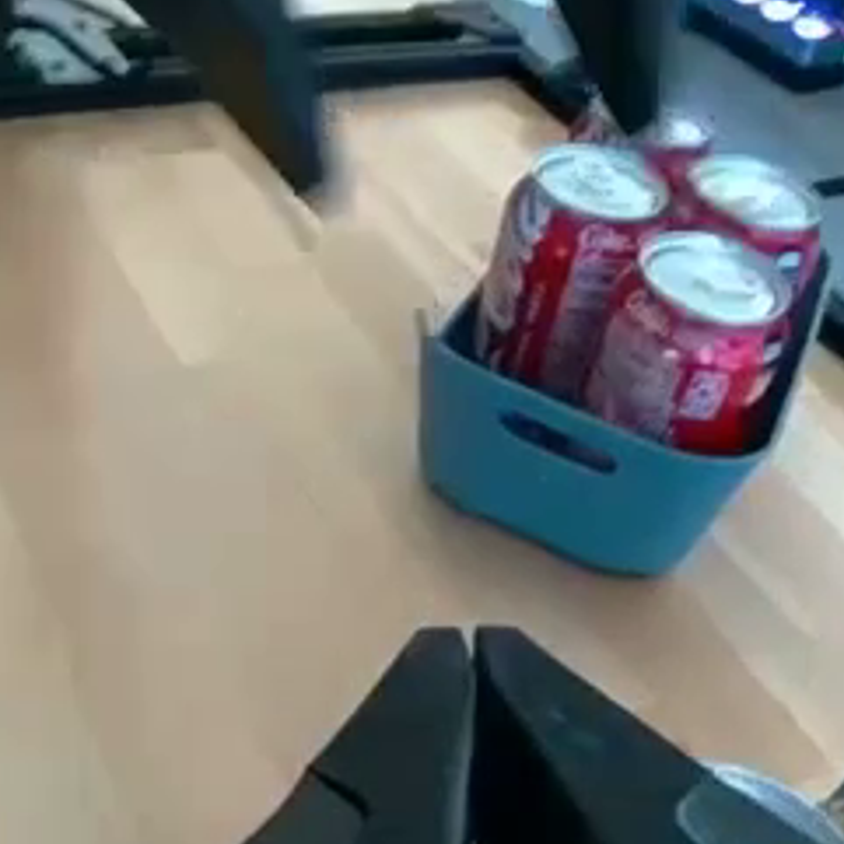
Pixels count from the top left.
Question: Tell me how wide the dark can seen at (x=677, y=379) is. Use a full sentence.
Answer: The dark can seen at (x=677, y=379) is approximately 0.057 metres in width.

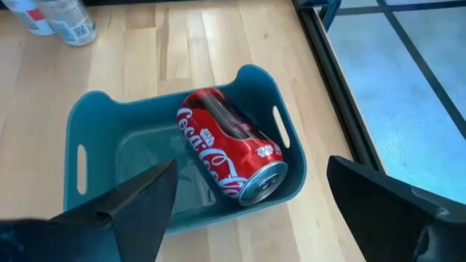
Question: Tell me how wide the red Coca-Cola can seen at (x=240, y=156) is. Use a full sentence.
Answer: The red Coca-Cola can seen at (x=240, y=156) is approximately 0.059 metres in width.

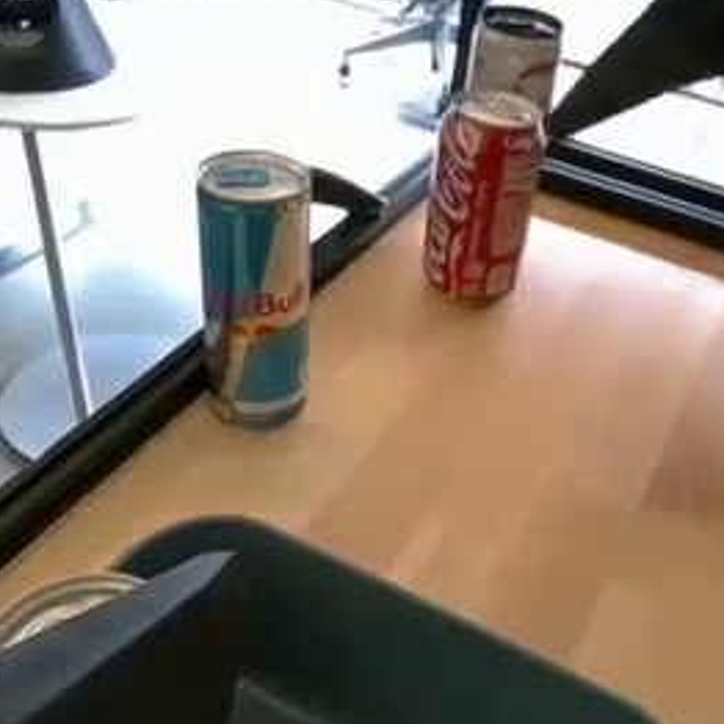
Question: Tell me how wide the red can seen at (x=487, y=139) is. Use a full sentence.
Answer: The red can seen at (x=487, y=139) is approximately 0.061 metres in width.

